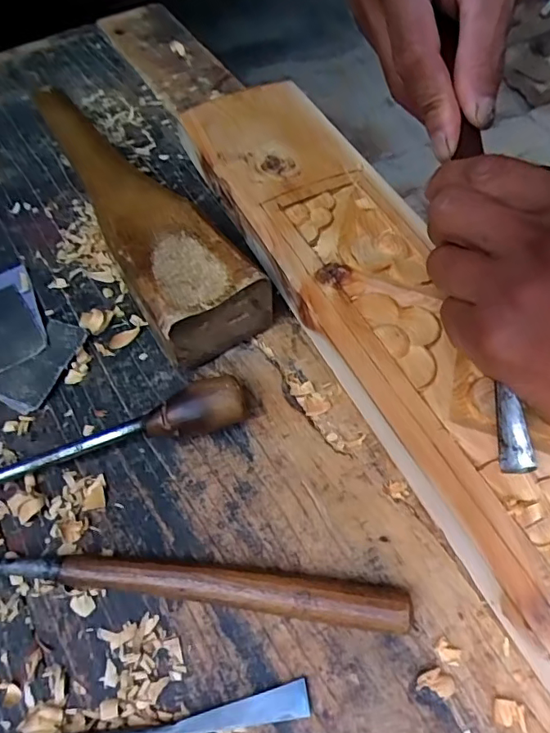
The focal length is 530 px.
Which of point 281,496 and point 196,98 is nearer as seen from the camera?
point 281,496

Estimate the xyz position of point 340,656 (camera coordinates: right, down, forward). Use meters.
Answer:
(0.029, 0.127, 0.234)

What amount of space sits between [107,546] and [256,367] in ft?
0.406

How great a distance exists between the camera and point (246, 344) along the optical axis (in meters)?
0.323

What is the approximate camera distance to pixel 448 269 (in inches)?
9.56

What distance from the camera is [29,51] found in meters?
0.503

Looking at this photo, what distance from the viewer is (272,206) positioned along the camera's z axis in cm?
33.9

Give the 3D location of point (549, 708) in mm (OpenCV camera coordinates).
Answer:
(114, 142, 220)

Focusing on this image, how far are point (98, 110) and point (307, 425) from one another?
0.341 meters

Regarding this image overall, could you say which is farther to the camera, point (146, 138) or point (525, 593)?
point (146, 138)

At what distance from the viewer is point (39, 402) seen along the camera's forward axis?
303 millimetres

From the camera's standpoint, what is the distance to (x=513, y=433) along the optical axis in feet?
0.795

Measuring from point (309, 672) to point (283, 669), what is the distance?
0.011m

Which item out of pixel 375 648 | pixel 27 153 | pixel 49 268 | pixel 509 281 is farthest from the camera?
pixel 27 153

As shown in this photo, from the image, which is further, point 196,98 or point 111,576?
point 196,98

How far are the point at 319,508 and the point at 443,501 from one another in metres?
0.061

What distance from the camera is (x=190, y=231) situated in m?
0.310

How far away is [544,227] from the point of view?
207 millimetres

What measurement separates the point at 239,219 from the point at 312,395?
0.436ft

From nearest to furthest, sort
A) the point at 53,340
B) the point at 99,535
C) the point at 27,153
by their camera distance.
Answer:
the point at 99,535 < the point at 53,340 < the point at 27,153

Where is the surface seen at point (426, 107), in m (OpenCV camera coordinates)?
(0.074, -0.126, 0.259)

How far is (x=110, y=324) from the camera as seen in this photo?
33.4cm

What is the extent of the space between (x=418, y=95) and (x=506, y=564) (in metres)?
0.219
